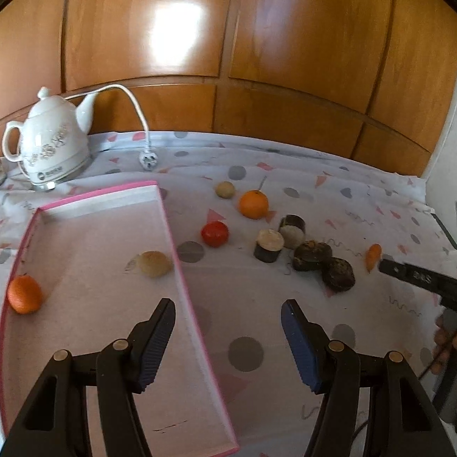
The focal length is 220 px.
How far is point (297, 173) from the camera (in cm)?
36.3
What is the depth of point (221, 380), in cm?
14.3
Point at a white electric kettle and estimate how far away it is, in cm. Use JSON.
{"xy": [52, 153], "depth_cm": 25.8}
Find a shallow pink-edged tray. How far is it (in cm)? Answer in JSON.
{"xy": [79, 243], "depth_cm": 21.4}
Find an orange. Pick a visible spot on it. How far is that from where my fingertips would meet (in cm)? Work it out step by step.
Where the fingertips would meet: pixel (226, 301), depth ≈ 13.1 cm
Orange: pixel (253, 204), depth ≈ 27.4 cm
Ahead = object depth − fingertip depth = 27.4 − 13.1 = 14.3 cm
Right of the fingertips ≈ 3.4 cm
Down from the fingertips ≈ -8.8 cm
Distance = √(ahead² + right² + down²) = √(14.3² + 3.4² + (-8.8)²) = 17.1 cm
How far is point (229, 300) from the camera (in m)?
0.197
